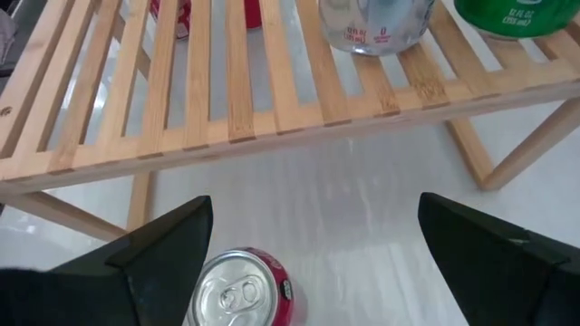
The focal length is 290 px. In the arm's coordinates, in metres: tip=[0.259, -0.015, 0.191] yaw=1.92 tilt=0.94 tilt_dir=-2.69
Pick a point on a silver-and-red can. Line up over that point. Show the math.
Silver-and-red can: at (242, 293)
Going straight down, the gripper lands at: (329, 295)
Gap right in the image ~ -0.047 m
Gap up in the image ~ -0.016 m
Image right, in the arm's axes = (cos(yaw), sin(yaw)) = (cos(1.92), sin(1.92)) = (-0.342, 0.940)
Image up, in the arm's axes = (-sin(yaw), cos(yaw)) = (-0.940, -0.342)
Move = gap right * image right + gap up * image up = -0.047 * (-0.342, 0.940) + (-0.016) * (-0.940, -0.342) = (0.031, -0.039) m
Goal = tip + move = (0.259, -0.015) + (0.031, -0.039) = (0.290, -0.054) m
Distance to move = sqrt(0.031**2 + (-0.039)**2) = 0.050 m
Already lined up (within 0.02 m)? 0.050 >= 0.02, so no
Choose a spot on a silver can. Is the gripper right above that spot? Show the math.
Silver can: at (373, 27)
Going straight down, the gripper lands at: (329, 295)
Gap right in the image ~ 0.036 m
Gap up in the image ~ 0.101 m
Image right, in the arm's axes = (cos(yaw), sin(yaw)) = (cos(1.92), sin(1.92)) = (-0.342, 0.940)
Image up, in the arm's axes = (-sin(yaw), cos(yaw)) = (-0.940, -0.342)
Move = gap right * image right + gap up * image up = 0.036 * (-0.342, 0.940) + 0.101 * (-0.940, -0.342) = (-0.107, -0.001) m
Goal = tip + move = (0.259, -0.015) + (-0.107, -0.001) = (0.152, -0.016) m
Distance to move = sqrt((-0.107)**2 + (-0.001)**2) = 0.107 m
Lined up (within 0.02 m)? 0.107 >= 0.02, so no
